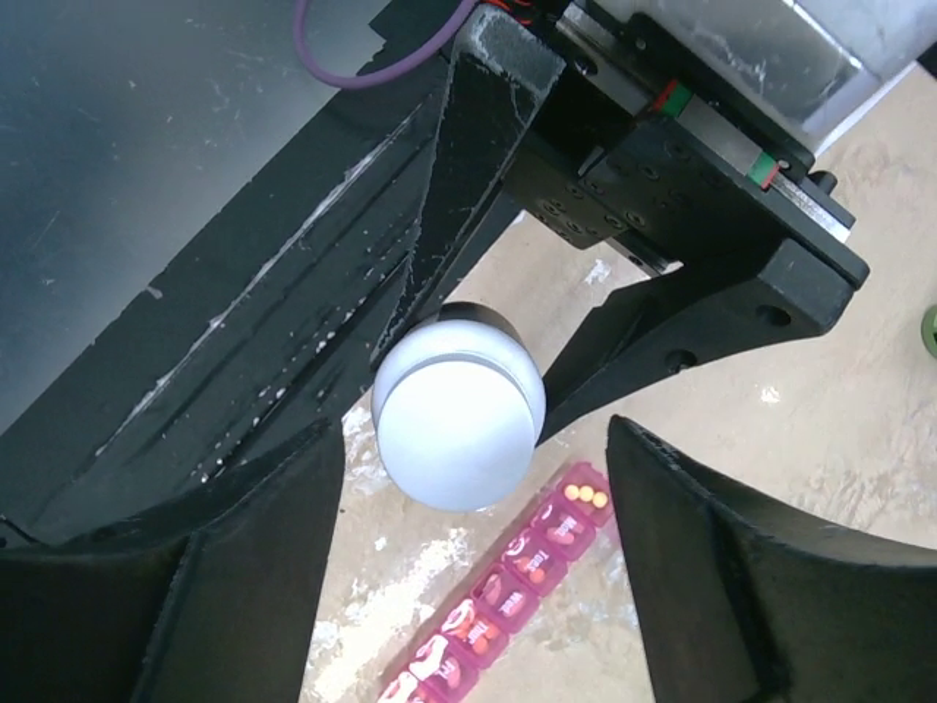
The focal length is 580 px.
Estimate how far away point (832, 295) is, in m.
0.122
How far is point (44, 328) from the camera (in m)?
0.357
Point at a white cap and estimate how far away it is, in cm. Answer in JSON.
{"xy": [460, 399], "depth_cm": 13.9}
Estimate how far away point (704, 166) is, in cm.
12.0
